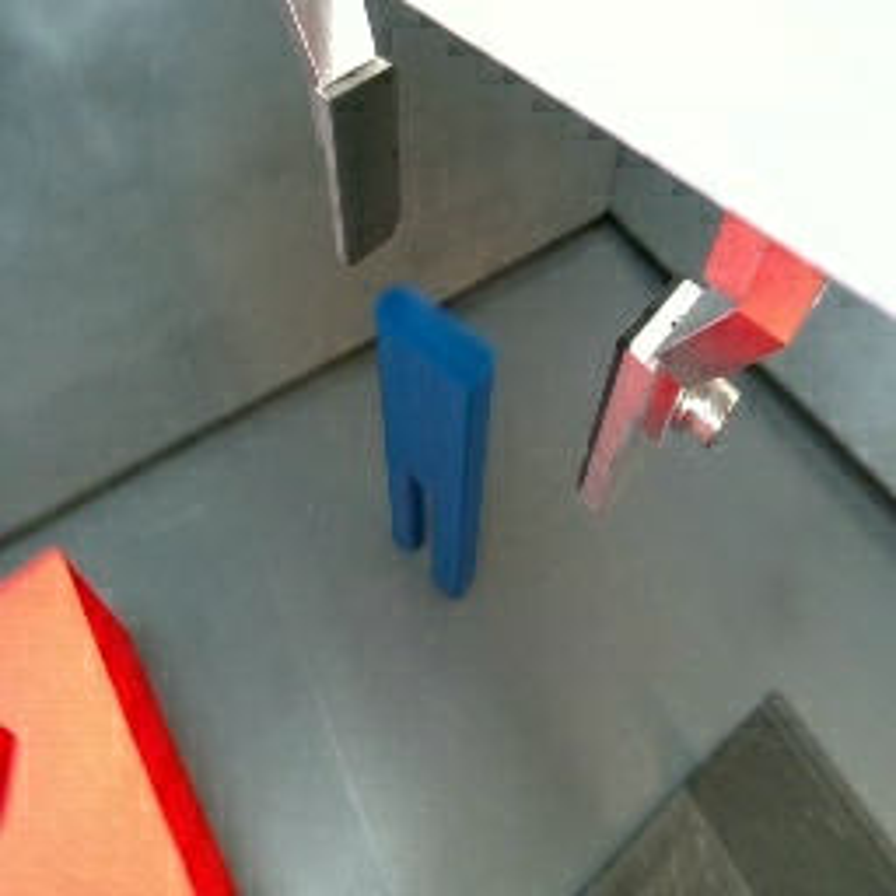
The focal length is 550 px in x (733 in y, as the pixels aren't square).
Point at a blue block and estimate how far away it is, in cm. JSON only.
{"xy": [435, 379], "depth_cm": 15.8}
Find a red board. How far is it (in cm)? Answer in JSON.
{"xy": [99, 799], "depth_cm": 15.0}
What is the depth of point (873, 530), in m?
0.25
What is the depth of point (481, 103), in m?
0.30
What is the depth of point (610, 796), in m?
0.20
